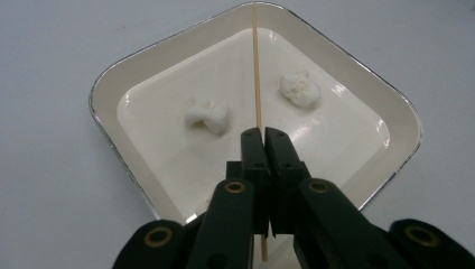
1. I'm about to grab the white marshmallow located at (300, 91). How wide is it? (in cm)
I'd estimate 1.7 cm.
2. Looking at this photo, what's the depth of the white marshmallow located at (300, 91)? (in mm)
Around 150 mm.
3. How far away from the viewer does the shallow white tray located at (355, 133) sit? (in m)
I'd say 0.151 m.
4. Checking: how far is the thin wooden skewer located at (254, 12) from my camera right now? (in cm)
I'd say 18.4 cm.
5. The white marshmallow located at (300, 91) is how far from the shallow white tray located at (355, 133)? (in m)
0.043 m or so.
